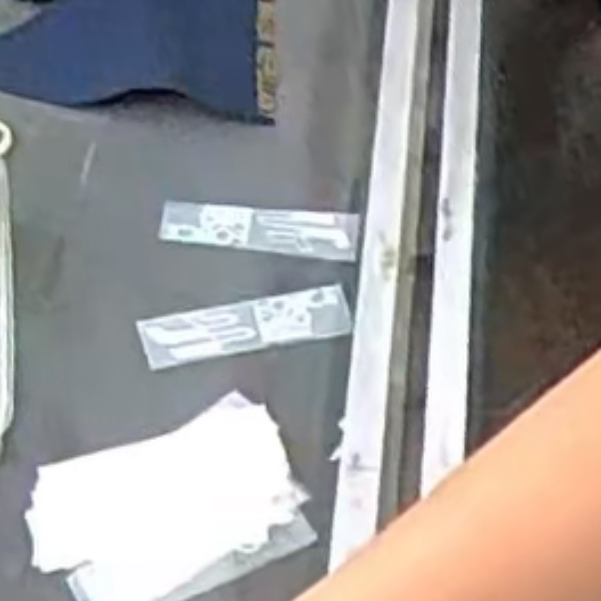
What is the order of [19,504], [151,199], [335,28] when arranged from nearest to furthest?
[19,504], [151,199], [335,28]

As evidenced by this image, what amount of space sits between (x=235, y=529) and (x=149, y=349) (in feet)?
0.338

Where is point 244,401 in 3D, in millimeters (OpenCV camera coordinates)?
(-24, 44, 580)

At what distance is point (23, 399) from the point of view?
578mm

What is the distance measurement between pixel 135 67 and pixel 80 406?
219mm

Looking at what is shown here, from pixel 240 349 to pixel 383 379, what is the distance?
7.2 cm

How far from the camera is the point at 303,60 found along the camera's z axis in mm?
738

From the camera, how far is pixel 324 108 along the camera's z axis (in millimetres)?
718

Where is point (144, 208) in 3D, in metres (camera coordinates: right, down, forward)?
(-0.077, -0.045, 0.667)

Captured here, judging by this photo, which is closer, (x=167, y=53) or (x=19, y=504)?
(x=19, y=504)

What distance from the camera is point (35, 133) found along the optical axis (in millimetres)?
689

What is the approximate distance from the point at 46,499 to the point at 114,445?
3.7cm

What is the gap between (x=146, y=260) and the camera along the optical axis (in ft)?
2.111

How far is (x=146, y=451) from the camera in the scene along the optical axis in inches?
22.12

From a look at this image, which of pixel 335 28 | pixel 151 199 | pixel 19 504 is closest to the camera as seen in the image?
pixel 19 504

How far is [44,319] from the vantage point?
0.619 meters

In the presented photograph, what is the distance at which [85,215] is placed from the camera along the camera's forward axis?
66.2cm

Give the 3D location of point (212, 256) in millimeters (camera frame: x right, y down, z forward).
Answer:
(-42, -21, 644)

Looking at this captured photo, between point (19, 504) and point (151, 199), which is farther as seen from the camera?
point (151, 199)

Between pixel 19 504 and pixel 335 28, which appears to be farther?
pixel 335 28

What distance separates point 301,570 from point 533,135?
1.454 m

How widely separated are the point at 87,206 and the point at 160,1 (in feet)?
0.476

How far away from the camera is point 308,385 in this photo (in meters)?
0.586
